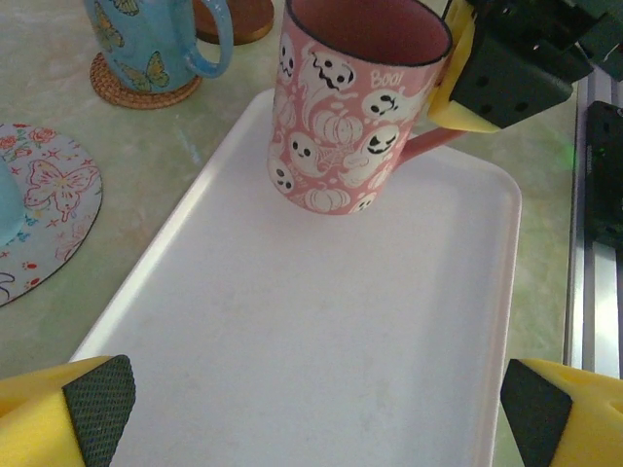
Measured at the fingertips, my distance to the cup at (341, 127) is 134 mm.
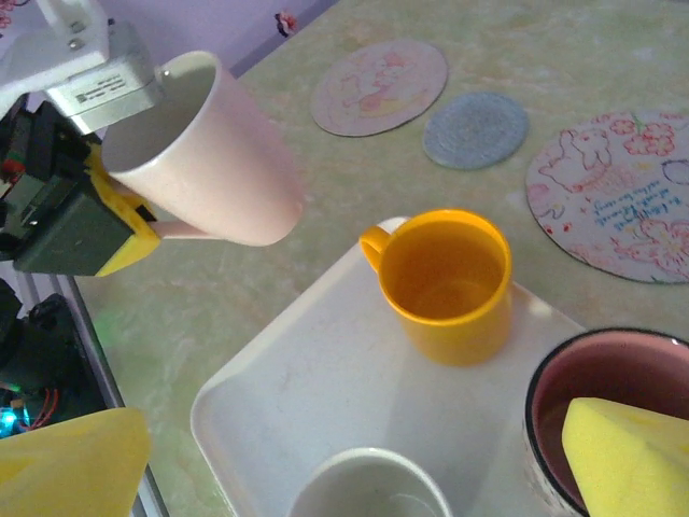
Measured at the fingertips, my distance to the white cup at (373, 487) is 202 mm.
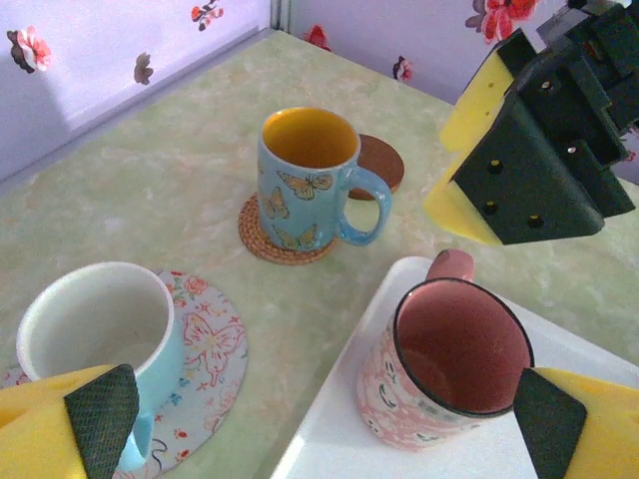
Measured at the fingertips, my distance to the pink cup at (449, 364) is 254 mm.
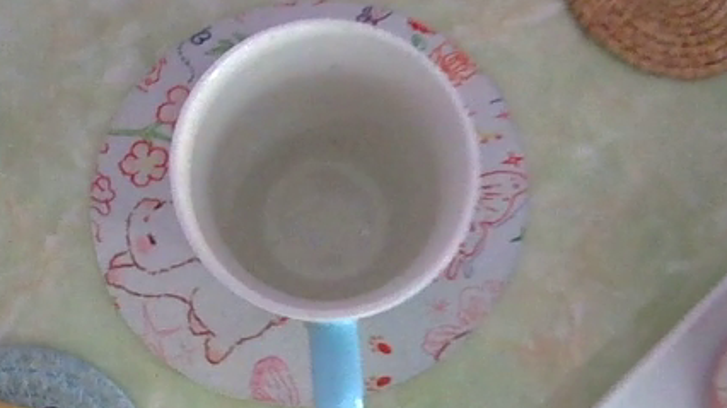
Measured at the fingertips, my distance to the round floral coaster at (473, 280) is 190 mm.
